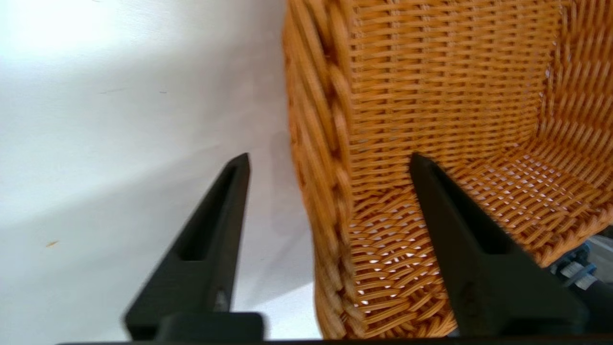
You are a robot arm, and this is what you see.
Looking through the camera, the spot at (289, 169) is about eighteen centimetres away.
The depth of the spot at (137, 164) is fourteen centimetres.
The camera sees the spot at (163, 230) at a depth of sixteen centimetres.
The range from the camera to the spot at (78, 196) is thirteen centimetres.
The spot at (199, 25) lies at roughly thirteen centimetres from the camera.
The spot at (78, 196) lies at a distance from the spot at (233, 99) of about eight centimetres.
